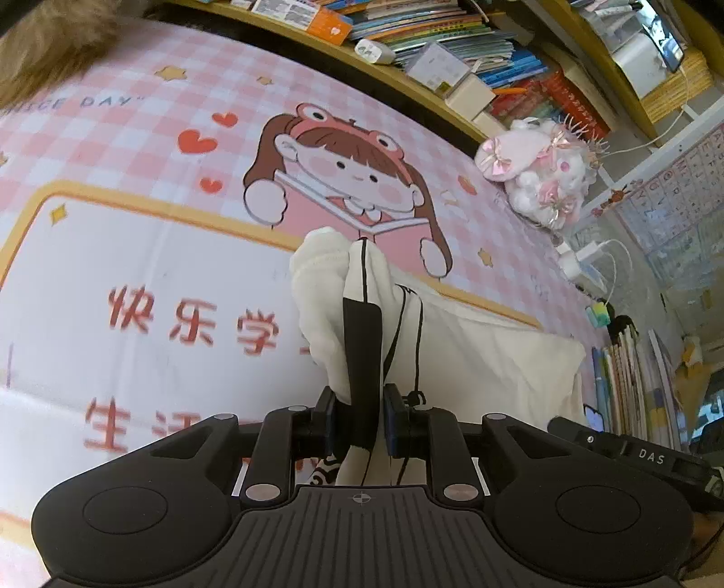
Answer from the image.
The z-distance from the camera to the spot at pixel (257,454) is 2.8in.
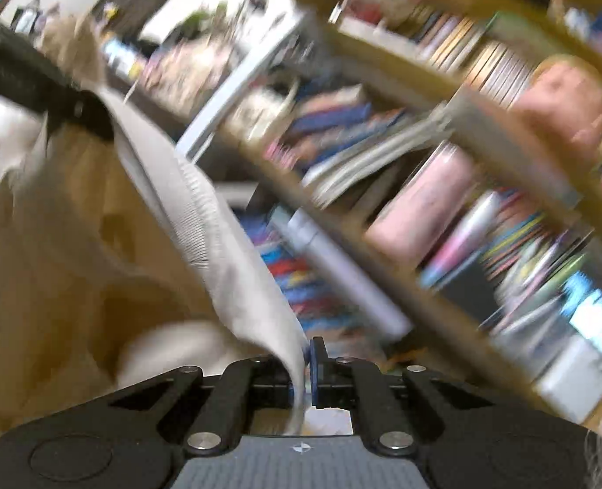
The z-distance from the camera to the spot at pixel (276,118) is 20.1in.
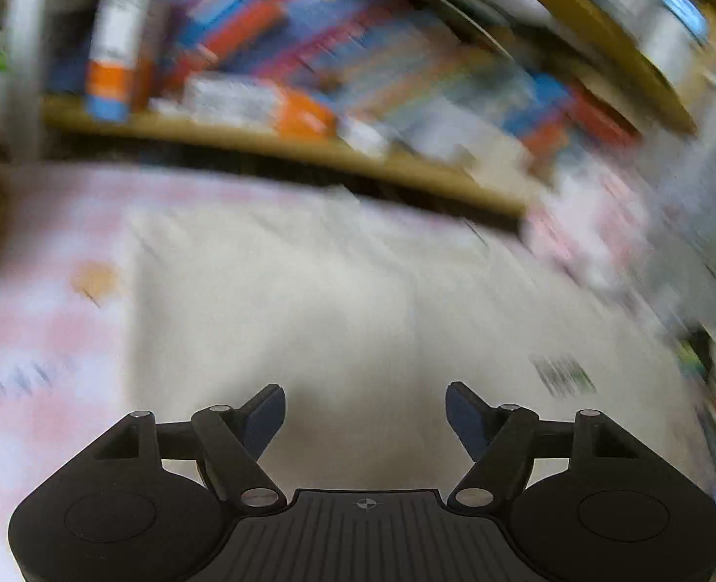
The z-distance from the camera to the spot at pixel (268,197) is 12.6in.
